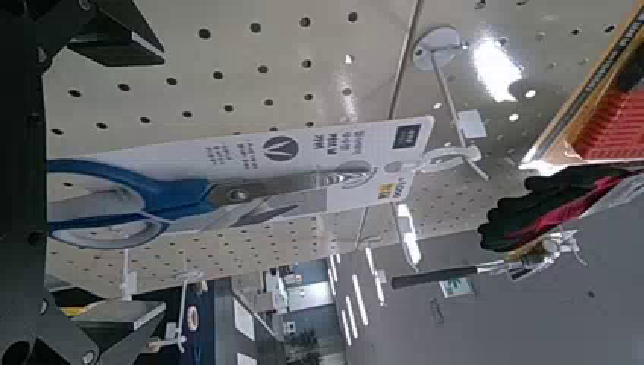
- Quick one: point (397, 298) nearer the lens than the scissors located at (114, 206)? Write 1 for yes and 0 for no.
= 0
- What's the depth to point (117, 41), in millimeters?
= 110
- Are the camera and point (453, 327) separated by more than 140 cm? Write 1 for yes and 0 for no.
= 1
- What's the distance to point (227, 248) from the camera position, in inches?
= 17.3
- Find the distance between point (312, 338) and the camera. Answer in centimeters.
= 403.8
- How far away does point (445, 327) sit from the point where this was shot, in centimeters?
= 267.6
